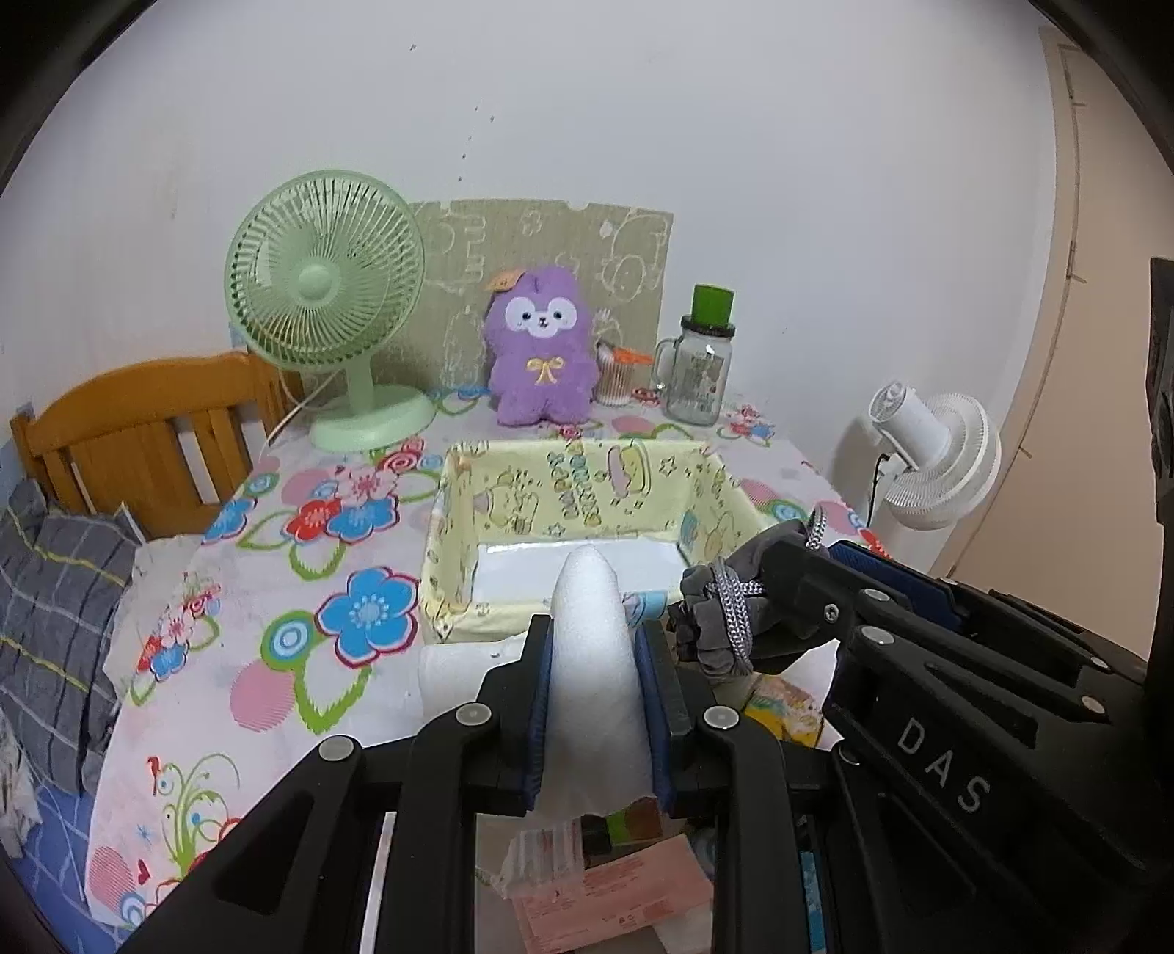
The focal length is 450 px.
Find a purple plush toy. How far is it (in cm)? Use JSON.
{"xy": [536, 323], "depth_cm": 52.4}
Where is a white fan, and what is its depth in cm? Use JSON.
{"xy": [947, 445], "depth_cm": 62.5}
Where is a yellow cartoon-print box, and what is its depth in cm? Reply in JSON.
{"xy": [503, 492], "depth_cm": 32.8}
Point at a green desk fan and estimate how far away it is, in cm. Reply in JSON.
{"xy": [323, 273], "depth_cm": 32.1}
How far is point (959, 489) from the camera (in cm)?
57.9
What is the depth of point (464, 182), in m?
0.471
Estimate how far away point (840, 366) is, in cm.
73.3
